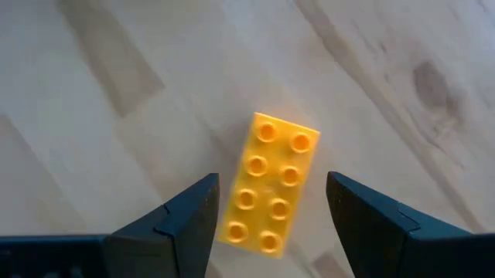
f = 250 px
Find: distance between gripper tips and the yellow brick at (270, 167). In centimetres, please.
0.7 cm.
